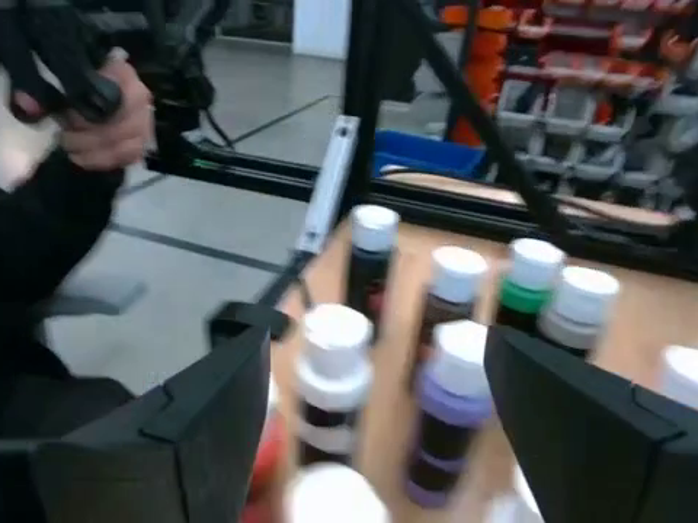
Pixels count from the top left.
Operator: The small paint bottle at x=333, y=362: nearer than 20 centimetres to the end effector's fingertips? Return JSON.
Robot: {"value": true}
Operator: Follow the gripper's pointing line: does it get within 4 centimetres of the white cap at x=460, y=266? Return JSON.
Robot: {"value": false}
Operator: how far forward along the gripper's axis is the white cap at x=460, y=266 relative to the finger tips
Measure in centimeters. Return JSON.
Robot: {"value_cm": 14.4}
